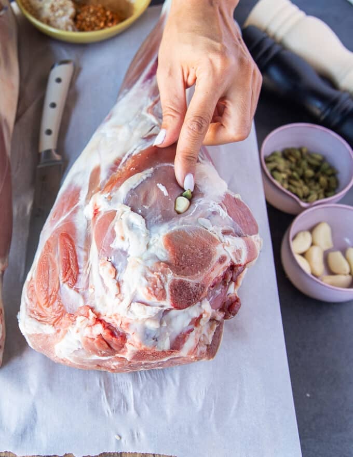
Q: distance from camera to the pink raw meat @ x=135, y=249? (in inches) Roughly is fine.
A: 16 inches.
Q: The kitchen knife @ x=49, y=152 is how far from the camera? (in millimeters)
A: 548 millimeters.
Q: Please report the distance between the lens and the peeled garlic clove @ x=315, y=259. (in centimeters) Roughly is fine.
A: 56 centimeters.
